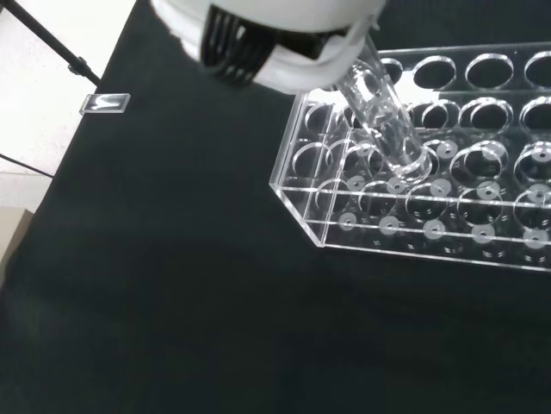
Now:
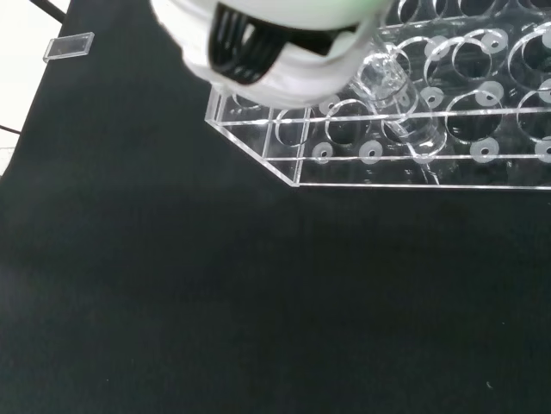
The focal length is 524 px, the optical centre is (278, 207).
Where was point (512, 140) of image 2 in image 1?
[507, 226]
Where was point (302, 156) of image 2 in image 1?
[329, 221]
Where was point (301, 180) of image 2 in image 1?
[327, 242]
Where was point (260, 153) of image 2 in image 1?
[302, 215]
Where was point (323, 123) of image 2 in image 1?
[348, 196]
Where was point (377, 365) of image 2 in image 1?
[390, 405]
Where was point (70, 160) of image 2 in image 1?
[103, 206]
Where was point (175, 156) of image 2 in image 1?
[208, 211]
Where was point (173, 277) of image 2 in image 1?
[203, 318]
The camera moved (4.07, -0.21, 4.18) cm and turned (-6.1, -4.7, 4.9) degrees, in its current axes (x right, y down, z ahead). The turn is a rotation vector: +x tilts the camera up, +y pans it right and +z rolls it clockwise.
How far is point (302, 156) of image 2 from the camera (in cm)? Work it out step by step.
Same point in image 1: (329, 221)
Lens distortion: small
Without the rotation = (329, 221) rotated by (6.1, 4.7, -4.9) degrees = (372, 159)
Parallax in x = 372 - 302 = 70 px
Pixels from centre = 372 - 278 = 94 px
Depth = (focal length * move right - pixels from centre * move ahead) / parallax = (524 * 4.07 - 94 * 4.18) / 70 = (2132.68 - 392.92) / 70 = 1739.76 / 70 = 24.9 cm
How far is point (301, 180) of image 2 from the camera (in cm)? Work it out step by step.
Same point in image 1: (327, 242)
Lens distortion: small
Without the rotation = (327, 242) rotated by (6.1, 4.7, -4.9) degrees = (371, 180)
Parallax in x = 371 - 301 = 70 px
Pixels from centre = 371 - 278 = 93 px
Depth = (focal length * move right - pixels from centre * move ahead) / parallax = (524 * 4.07 - 93 * 4.18) / 70 = (2132.68 - 388.74) / 70 = 1743.94 / 70 = 24.9 cm
